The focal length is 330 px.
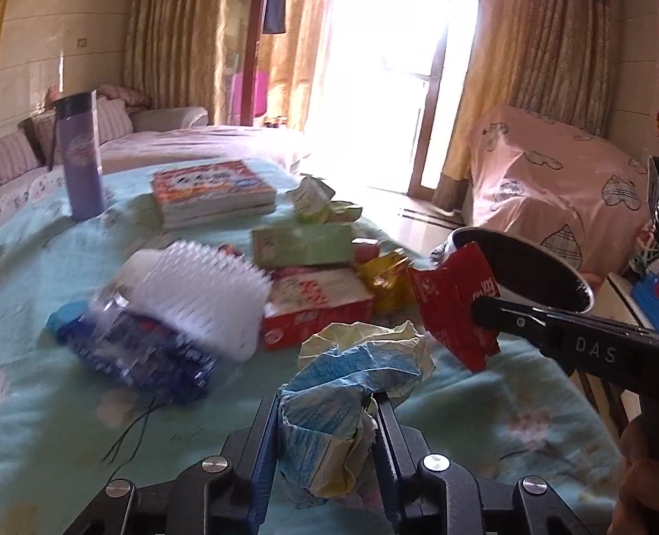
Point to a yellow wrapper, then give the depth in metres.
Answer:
[388,278], 0.261 metres

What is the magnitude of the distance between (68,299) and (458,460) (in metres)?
0.35

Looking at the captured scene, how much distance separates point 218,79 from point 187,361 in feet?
8.41

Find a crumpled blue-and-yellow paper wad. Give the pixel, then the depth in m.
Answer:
(347, 396), 0.095 m

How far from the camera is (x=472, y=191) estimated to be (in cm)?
170.2

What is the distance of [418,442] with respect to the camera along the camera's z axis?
3.09 inches

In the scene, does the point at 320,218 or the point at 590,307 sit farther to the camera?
the point at 320,218

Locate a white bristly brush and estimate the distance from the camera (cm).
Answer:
[208, 294], 18.3 cm

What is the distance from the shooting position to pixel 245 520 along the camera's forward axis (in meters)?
0.05

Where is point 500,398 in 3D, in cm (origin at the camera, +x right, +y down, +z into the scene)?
(12.4, 9.0, 20.0)

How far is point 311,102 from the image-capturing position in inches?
131.09

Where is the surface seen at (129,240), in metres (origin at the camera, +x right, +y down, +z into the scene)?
(-0.241, -0.041, 0.347)

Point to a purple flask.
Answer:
[80,160]

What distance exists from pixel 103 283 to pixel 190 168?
0.30 metres

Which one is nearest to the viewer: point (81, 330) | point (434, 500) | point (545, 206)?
point (434, 500)

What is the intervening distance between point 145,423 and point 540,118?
85.36 inches

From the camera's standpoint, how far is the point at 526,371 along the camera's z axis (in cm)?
21.5

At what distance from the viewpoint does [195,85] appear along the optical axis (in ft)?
6.93

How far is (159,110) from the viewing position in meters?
2.10

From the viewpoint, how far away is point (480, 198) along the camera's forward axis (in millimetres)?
1529

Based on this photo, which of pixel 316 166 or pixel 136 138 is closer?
pixel 136 138

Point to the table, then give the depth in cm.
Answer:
(52, 433), 13.2 cm

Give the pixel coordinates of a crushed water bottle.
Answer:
[114, 305]
